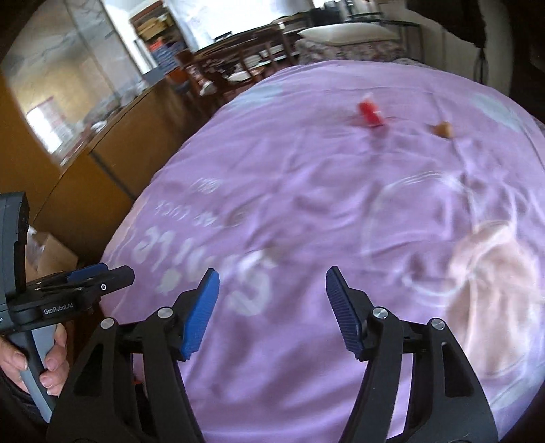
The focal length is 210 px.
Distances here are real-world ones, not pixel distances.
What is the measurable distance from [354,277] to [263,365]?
0.108 metres

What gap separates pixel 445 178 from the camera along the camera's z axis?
174 millimetres

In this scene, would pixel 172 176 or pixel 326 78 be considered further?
pixel 326 78

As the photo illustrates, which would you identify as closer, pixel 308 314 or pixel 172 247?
pixel 308 314

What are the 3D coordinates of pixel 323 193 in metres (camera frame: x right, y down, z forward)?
(0.055, -0.028, 0.223)

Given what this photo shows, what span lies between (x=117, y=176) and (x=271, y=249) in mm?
524

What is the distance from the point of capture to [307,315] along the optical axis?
6.23 inches

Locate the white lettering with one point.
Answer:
[205,262]

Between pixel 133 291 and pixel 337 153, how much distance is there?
0.338 metres

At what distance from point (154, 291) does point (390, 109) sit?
0.445 metres

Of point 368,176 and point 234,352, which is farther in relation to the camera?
point 368,176

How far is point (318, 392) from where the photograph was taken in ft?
0.380

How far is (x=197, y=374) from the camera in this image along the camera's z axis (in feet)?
0.503

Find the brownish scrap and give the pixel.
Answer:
[442, 128]

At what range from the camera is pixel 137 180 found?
0.551 meters

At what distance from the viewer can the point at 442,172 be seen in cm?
17.9

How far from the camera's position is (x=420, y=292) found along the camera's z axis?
0.433ft

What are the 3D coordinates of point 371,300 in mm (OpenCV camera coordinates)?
(79, 66, 146)

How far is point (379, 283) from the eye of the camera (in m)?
0.151
